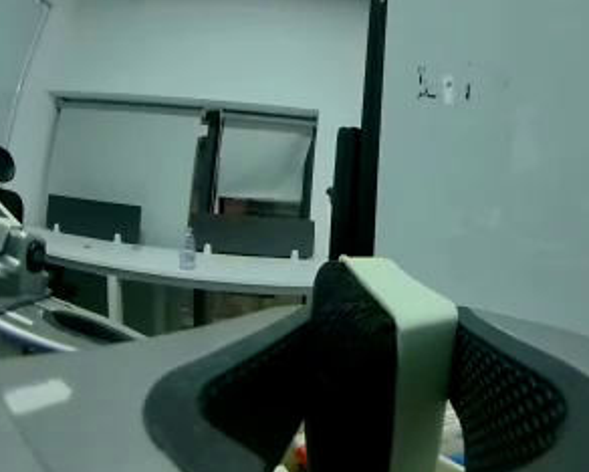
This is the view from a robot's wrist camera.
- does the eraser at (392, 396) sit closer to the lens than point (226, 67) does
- yes
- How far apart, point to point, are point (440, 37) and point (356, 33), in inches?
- 90.2 in
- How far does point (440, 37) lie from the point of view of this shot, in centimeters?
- 15.7 cm
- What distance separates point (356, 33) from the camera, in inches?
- 76.7 in
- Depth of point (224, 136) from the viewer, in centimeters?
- 229.2 cm
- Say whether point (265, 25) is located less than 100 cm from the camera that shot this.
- no
